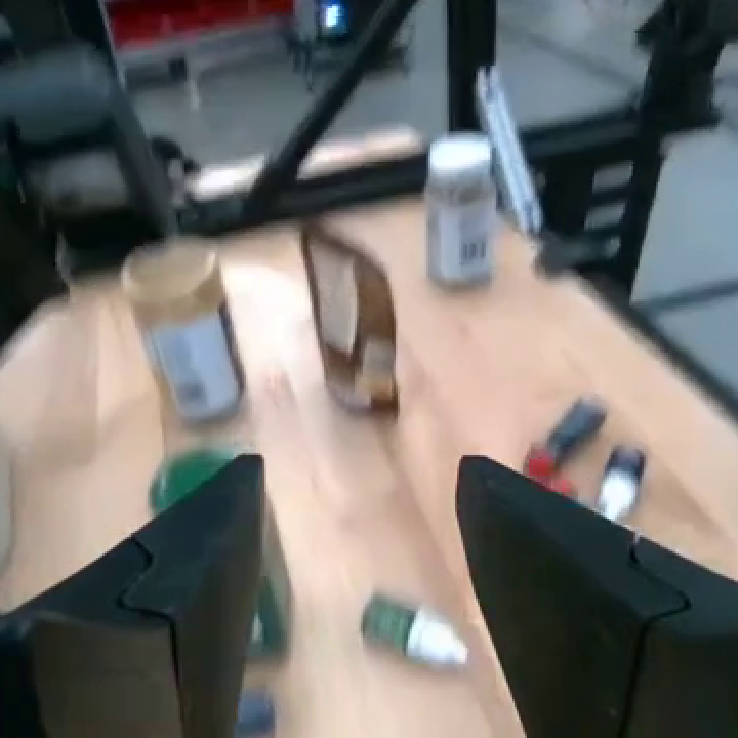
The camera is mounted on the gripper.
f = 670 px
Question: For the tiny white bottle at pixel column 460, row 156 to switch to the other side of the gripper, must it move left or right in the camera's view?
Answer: Left.

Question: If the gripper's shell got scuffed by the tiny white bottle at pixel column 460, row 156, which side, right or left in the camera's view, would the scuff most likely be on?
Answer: Right.

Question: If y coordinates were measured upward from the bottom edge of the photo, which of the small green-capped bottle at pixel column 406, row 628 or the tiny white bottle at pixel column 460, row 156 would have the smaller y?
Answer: The small green-capped bottle.

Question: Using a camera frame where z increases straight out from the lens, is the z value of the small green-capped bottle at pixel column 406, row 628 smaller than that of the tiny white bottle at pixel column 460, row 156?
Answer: Yes.

